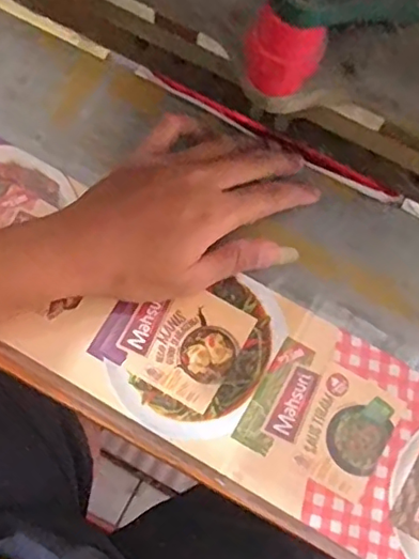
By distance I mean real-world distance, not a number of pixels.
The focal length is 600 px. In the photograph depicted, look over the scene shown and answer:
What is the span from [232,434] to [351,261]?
0.481ft

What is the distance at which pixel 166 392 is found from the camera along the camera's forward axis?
1.257ft

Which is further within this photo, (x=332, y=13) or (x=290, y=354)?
(x=290, y=354)

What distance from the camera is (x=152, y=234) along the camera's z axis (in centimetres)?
36.7

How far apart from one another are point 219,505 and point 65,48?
1.431ft

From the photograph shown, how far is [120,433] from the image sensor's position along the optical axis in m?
0.380

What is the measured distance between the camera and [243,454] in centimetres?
37.3

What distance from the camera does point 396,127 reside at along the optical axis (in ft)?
1.211

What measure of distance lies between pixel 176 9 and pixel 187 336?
19.5 cm

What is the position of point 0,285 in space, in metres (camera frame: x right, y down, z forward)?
(-0.127, 0.005, 0.351)

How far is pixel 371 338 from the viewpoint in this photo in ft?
1.346

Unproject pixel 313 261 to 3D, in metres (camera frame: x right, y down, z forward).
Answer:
(0.069, -0.010, 0.422)

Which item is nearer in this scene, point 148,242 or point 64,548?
point 148,242

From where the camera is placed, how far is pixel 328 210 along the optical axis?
43.9 cm

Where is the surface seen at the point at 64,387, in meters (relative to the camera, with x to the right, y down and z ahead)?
(-0.096, 0.072, 0.382)

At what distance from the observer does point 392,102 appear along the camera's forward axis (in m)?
0.359

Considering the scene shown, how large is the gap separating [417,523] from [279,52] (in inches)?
11.18

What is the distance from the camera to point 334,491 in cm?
37.4

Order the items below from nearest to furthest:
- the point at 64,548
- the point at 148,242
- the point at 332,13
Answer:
the point at 332,13 → the point at 148,242 → the point at 64,548

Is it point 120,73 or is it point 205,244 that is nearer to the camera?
point 205,244

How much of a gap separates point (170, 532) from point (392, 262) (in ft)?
1.110

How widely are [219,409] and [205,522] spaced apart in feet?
0.824

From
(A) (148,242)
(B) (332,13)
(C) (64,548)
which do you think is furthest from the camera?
(C) (64,548)
